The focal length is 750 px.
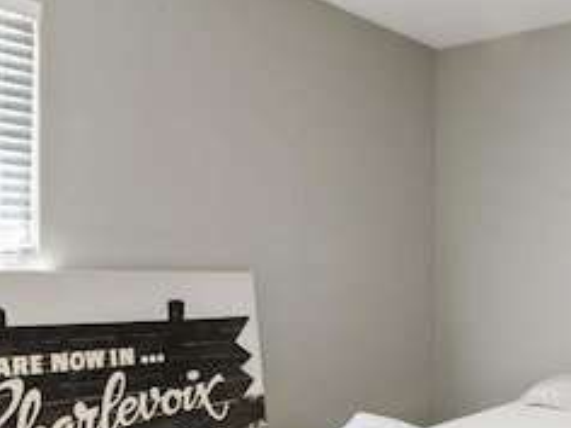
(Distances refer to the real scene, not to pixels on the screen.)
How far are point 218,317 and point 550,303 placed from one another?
176cm

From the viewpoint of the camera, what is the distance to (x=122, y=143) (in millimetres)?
2977

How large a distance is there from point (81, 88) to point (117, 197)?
40 cm

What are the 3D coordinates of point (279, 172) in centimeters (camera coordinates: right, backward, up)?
(0, -349, 18)

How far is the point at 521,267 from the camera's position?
3866 mm

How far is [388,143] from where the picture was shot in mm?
4035

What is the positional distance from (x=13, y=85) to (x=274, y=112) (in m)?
1.11

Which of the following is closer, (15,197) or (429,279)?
(15,197)

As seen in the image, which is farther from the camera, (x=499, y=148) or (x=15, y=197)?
(x=499, y=148)

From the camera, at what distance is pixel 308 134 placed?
3.63 meters

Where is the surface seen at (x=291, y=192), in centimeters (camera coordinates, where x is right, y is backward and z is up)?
(5, -354, 9)

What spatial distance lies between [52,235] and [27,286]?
0.72 feet

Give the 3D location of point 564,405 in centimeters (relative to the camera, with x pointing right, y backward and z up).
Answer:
(128, -320, -88)

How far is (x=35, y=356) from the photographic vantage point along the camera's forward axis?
2.60m

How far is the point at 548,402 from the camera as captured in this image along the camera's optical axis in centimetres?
326

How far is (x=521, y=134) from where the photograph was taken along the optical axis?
393 cm

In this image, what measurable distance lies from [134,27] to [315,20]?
39.1 inches

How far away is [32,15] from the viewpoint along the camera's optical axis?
2787 millimetres

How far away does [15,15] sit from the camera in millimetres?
2759

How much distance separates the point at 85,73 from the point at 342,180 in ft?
4.39
